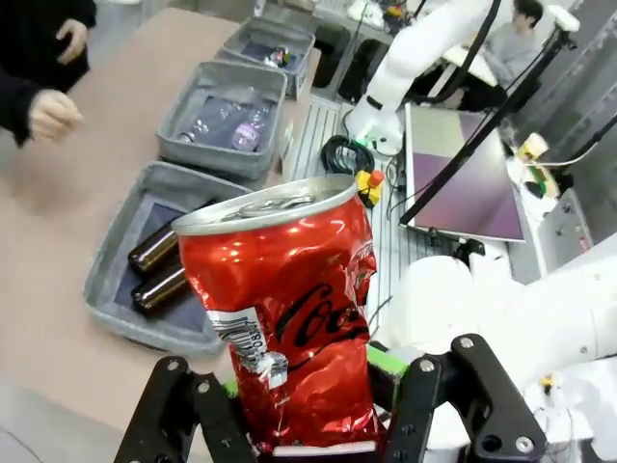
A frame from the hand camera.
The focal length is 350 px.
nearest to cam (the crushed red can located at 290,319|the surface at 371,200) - The crushed red can located at 290,319
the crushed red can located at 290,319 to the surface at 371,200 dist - 879 mm
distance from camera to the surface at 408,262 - 942 mm
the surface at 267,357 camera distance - 105 mm
